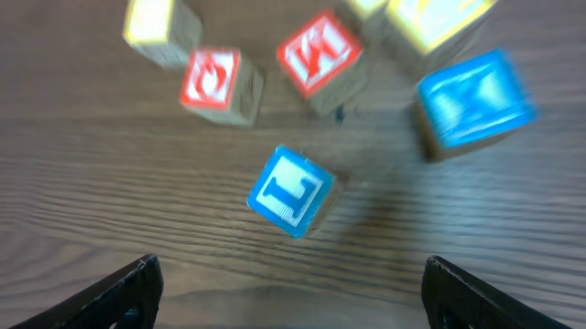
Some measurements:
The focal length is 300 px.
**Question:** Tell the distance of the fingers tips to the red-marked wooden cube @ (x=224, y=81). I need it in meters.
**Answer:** 0.096 m

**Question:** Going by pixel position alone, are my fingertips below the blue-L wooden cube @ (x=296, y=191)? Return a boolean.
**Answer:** true

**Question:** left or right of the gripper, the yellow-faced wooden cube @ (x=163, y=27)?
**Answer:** left

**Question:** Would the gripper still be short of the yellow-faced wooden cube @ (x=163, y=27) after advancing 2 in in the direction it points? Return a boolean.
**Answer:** true

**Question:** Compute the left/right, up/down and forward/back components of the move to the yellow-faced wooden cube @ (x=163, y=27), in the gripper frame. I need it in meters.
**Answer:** left by 0.072 m; up by 0.072 m; forward by 0.110 m

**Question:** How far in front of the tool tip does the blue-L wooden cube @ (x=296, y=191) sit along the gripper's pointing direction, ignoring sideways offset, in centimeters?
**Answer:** 3.5 cm

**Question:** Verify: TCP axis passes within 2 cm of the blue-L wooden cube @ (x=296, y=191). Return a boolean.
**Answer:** true

